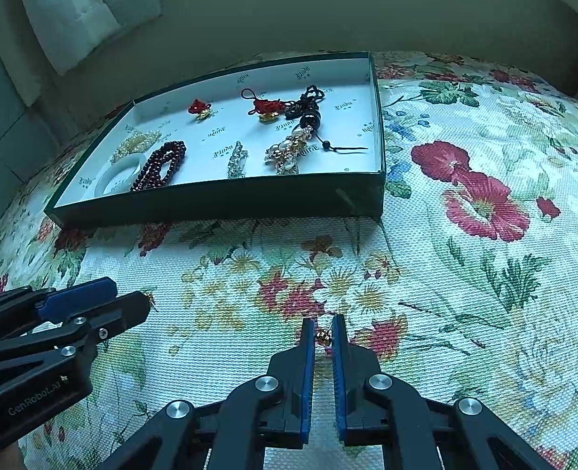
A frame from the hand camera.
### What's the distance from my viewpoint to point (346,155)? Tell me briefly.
From the lens, point (346,155) is about 20.4 centimeters away.

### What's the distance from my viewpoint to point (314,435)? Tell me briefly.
From the lens, point (314,435) is about 10.2 centimeters away.

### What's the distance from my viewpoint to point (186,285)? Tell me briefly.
From the lens, point (186,285) is about 16.6 centimeters away.

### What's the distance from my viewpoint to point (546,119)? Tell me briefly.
From the lens, point (546,119) is about 20.0 centimeters away.

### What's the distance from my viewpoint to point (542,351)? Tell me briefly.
From the lens, point (542,351) is about 9.2 centimeters away.

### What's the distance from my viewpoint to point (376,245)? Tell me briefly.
From the lens, point (376,245) is about 15.4 centimeters away.

